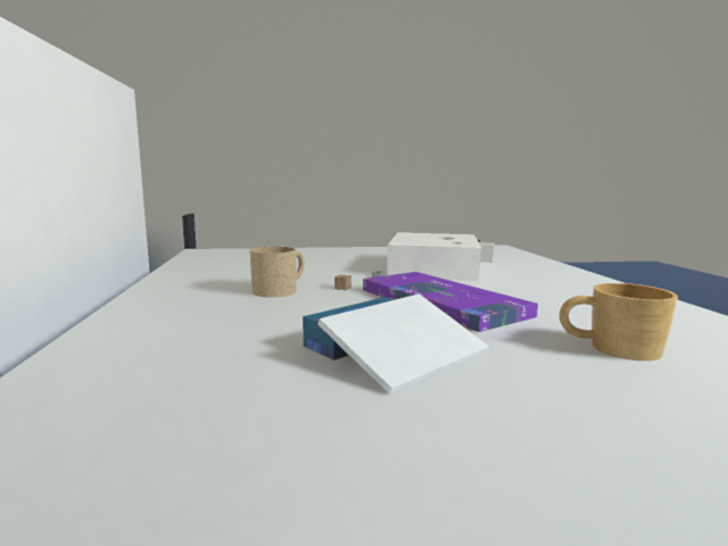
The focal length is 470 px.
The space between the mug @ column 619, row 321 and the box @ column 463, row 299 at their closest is 0.079 meters.
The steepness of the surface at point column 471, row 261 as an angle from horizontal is 90 degrees.
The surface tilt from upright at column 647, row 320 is 3 degrees.
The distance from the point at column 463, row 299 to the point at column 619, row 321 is 0.200 meters.
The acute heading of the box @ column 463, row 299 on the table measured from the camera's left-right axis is 56 degrees.
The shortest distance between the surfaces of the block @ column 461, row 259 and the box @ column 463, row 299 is 0.036 meters.
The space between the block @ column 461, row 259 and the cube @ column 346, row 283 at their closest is 0.110 meters.
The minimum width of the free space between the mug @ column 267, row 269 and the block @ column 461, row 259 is 0.161 meters.
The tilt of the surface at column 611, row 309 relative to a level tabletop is 87 degrees.
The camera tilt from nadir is 78 degrees.
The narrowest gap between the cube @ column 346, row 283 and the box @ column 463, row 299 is 0.024 meters.
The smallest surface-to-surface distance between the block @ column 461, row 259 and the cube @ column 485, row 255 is 0.012 meters.
